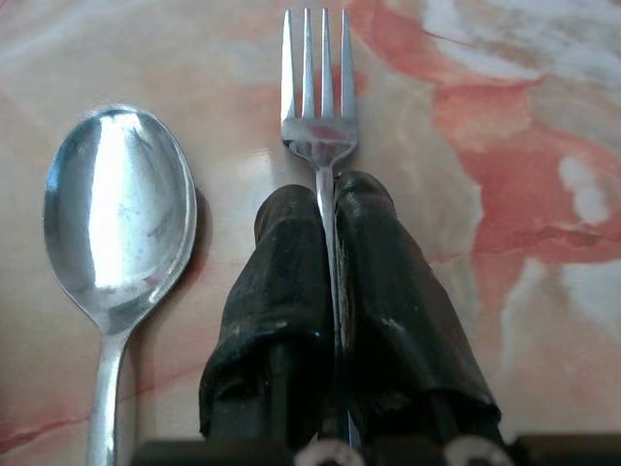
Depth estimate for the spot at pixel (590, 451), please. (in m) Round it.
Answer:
0.07 metres
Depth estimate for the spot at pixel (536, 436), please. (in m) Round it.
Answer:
0.07 metres
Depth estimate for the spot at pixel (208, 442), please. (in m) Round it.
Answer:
0.06 metres
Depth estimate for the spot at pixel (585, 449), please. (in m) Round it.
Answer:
0.07 metres
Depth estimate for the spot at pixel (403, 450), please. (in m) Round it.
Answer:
0.08 metres
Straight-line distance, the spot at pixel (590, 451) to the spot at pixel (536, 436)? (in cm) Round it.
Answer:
2 centimetres
